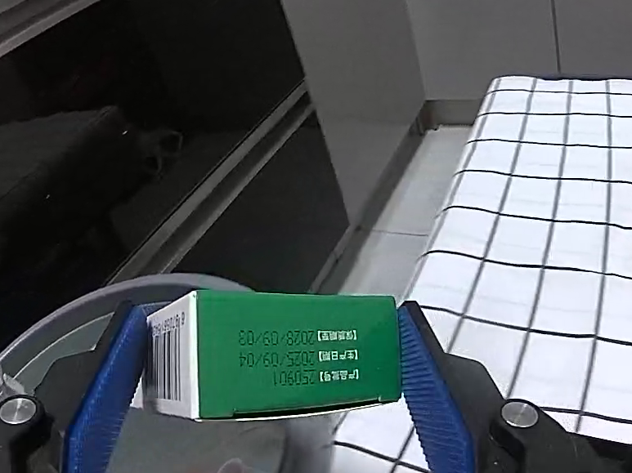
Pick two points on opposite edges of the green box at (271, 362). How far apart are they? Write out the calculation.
Real span ≈ 2.5 cm
Endpoints: (271, 293), (271, 417)
Apparent span = 417 - 293 = 124 px
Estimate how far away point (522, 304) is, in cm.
25.3
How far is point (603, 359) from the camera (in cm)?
20.4
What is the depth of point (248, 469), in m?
0.416
